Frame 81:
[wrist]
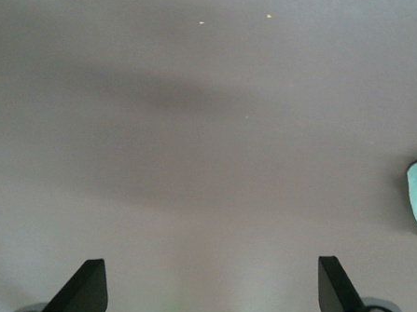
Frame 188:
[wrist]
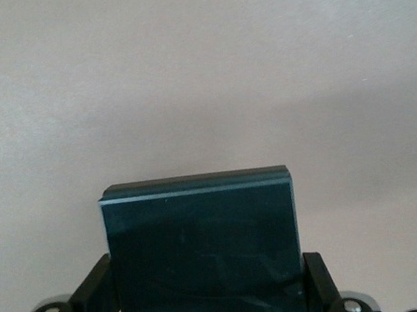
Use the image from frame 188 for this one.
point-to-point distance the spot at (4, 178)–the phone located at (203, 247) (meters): 0.226
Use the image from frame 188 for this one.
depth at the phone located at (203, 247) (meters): 0.135
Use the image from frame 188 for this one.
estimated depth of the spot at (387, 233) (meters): 0.281
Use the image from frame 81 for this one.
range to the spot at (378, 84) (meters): 0.449
